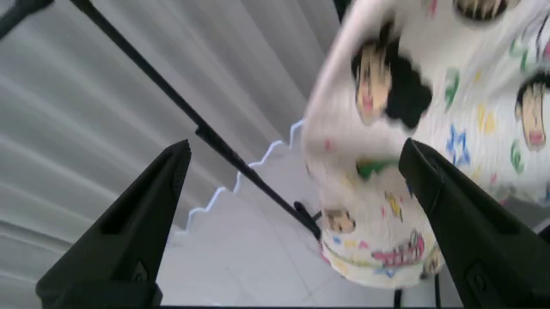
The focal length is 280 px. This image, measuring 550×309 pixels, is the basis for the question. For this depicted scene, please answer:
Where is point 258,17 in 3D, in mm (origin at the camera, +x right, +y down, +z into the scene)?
(-68, -611, 1224)

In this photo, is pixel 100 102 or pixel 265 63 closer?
pixel 100 102

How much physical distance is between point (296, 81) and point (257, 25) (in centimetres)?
36.8

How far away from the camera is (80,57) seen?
1044 millimetres

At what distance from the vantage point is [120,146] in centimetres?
128.5

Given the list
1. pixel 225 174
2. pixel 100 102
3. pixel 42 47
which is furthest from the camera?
pixel 225 174

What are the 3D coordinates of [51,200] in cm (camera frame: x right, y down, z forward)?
(-99.1, 19.8, 122.9)

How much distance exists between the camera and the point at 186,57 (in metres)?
1.213

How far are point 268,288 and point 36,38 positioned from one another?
4.150ft

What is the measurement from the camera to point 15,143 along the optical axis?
1074 millimetres

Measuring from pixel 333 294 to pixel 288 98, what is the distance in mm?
981

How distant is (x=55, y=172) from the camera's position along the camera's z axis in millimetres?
1192

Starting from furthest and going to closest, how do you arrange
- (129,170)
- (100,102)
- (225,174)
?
1. (225,174)
2. (129,170)
3. (100,102)

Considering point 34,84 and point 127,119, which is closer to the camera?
point 34,84

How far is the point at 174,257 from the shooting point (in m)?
1.565

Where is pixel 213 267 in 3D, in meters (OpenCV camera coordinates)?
(-0.299, 0.556, 1.388)

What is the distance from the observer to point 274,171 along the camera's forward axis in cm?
156.4

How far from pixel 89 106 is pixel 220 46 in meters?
0.605

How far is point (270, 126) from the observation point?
1.562 metres

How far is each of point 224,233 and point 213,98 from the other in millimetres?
706

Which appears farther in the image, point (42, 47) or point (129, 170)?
point (129, 170)

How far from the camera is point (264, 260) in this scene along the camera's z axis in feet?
4.155

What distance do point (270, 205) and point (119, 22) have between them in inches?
40.26
